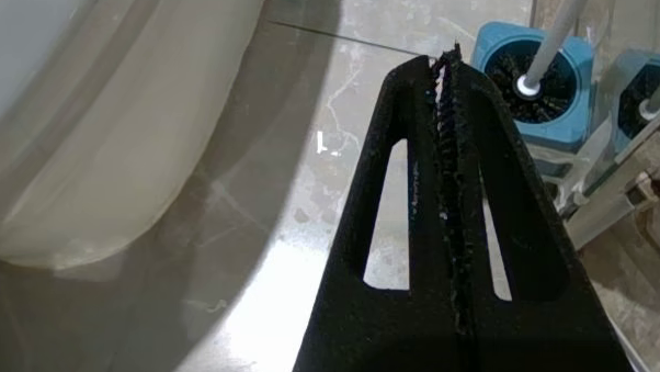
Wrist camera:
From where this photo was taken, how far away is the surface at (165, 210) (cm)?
72.3 centimetres

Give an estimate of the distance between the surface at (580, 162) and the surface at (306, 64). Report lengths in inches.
12.9 inches

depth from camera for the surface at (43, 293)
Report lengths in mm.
700 millimetres

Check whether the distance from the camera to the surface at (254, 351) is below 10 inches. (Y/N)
N

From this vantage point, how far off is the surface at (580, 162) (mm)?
566 millimetres

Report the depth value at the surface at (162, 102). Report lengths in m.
0.611 metres

